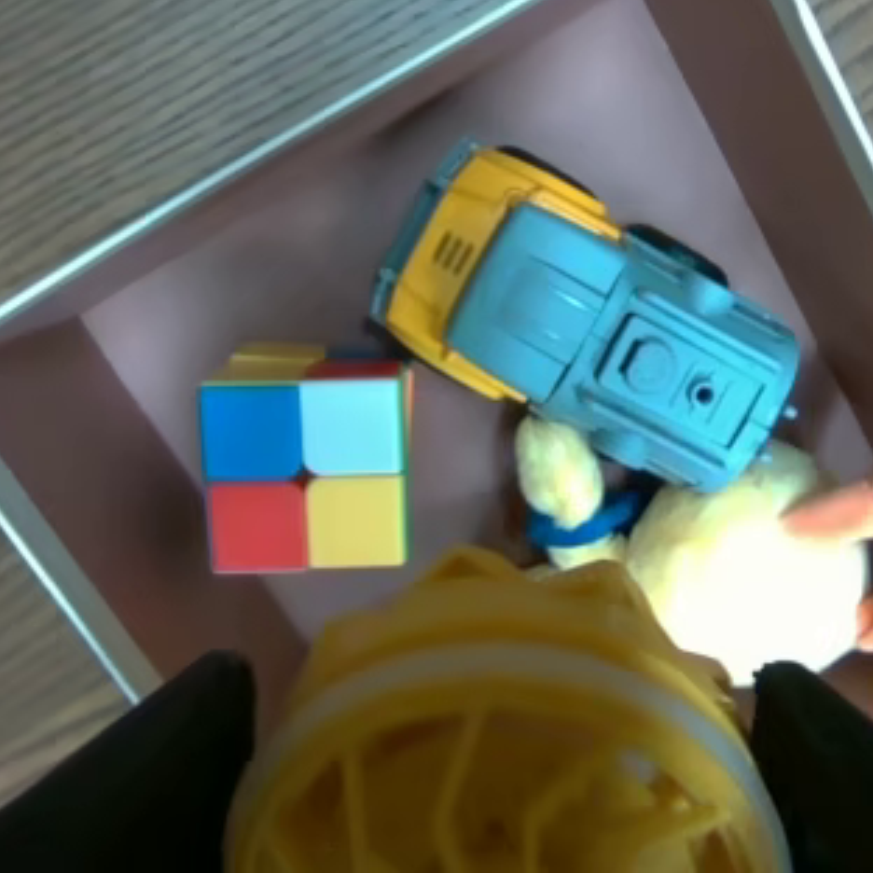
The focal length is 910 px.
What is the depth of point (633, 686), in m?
0.078
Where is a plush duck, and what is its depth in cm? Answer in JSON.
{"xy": [742, 555], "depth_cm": 22.0}
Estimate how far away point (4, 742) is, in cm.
28.9
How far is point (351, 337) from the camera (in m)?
0.271
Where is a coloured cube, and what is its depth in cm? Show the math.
Position in the image: (300, 409)
Edge pixels: (202, 458), (407, 458)
Span in the image = 407 - 202 = 205 px
True span ≈ 5.0 cm
Depth = focal length * true span / span in the image = 910 * 5.0 / 205 = 22.2 cm
